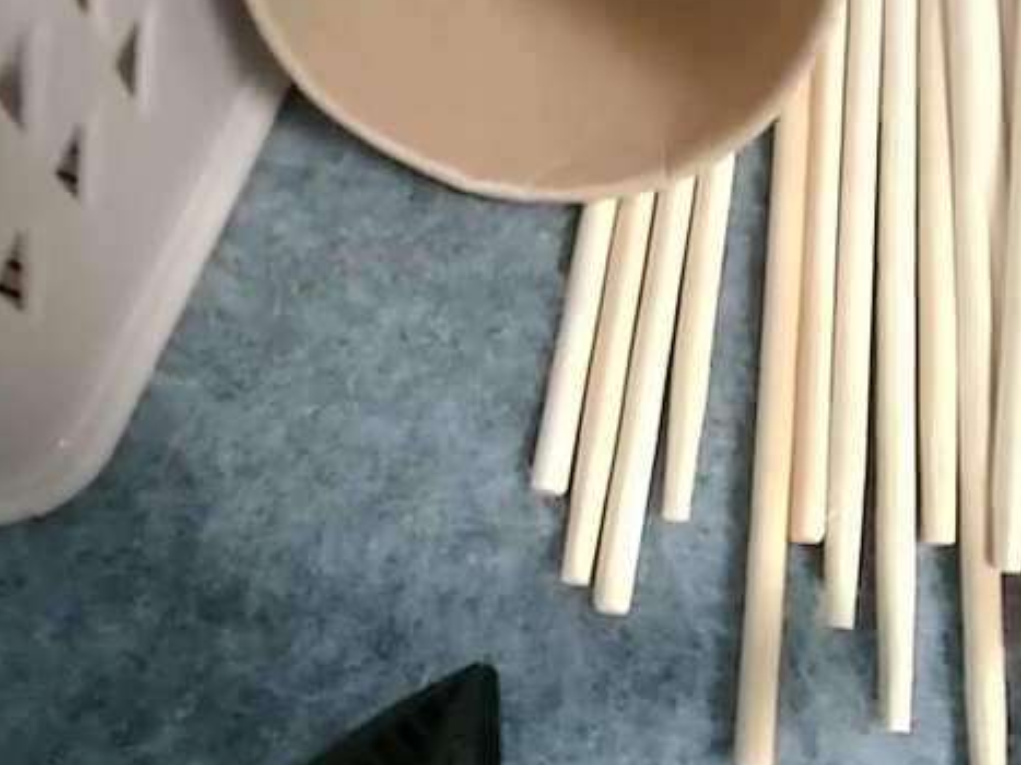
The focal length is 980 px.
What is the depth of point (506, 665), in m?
0.144
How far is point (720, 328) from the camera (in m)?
0.158
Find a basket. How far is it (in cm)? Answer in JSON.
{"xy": [90, 178], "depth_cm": 12.2}
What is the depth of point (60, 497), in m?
0.140
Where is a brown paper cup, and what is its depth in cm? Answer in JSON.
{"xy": [514, 90], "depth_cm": 15.8}
